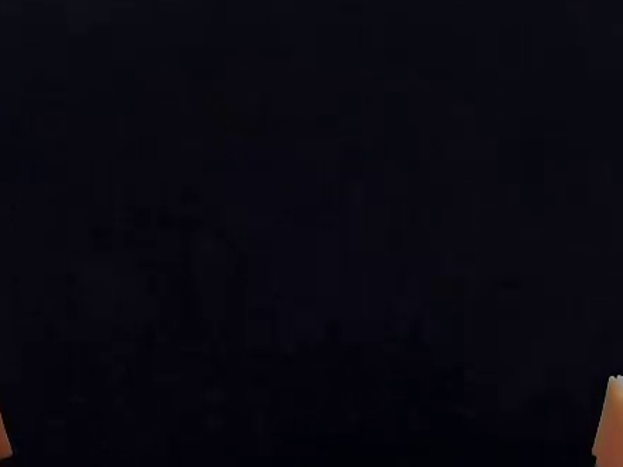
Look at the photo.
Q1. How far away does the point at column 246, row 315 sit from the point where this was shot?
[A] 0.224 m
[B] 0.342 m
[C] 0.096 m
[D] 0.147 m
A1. [A]

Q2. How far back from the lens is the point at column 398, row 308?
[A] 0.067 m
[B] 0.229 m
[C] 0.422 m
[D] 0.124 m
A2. [B]

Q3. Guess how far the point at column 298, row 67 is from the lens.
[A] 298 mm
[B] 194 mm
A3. [A]

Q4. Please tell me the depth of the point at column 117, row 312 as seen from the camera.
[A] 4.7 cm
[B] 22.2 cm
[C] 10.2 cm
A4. [B]

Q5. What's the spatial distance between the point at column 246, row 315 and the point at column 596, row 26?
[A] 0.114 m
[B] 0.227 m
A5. [B]

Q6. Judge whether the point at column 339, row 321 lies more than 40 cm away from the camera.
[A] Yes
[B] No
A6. [B]

